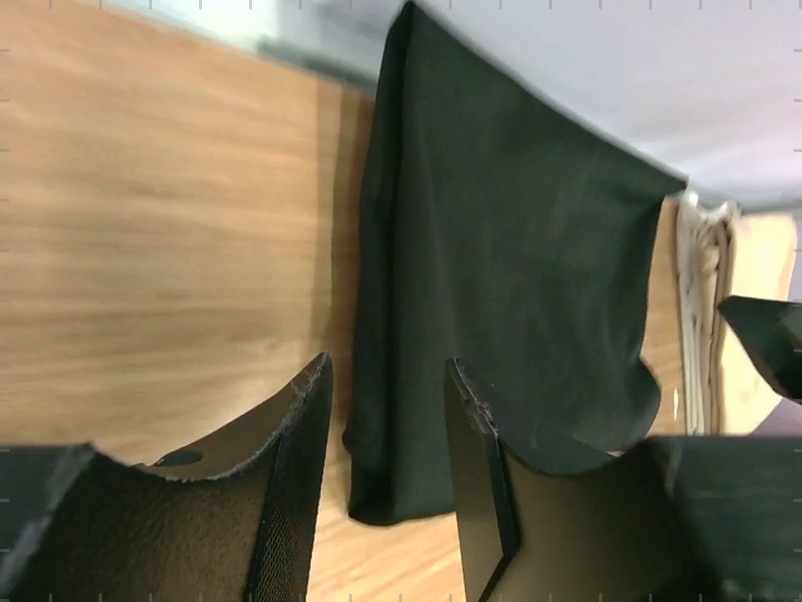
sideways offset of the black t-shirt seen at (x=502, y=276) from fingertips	5.3 centimeters to the right.
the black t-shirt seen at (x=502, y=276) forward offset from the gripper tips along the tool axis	8.3 centimeters.
